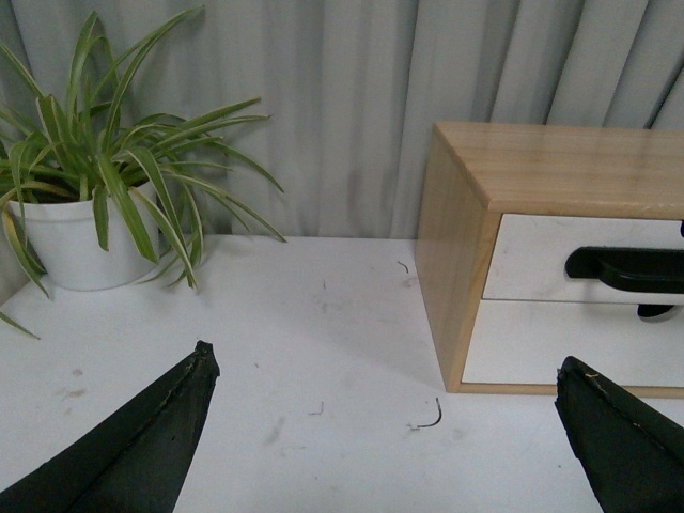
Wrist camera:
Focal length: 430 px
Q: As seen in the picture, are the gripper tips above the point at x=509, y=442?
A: yes
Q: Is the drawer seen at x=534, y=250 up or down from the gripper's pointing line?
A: down
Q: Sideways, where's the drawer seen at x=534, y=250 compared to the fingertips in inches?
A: right: 5.7 inches
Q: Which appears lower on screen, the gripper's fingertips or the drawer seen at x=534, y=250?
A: the gripper's fingertips
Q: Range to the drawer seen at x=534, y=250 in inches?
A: 13.3 inches
